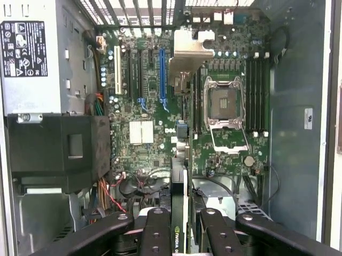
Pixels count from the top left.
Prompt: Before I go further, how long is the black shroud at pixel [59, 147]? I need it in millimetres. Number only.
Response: 147

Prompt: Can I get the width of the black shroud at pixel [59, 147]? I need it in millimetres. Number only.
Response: 94

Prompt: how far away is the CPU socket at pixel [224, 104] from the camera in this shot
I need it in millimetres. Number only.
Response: 403

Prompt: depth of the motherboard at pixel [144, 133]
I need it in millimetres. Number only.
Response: 397

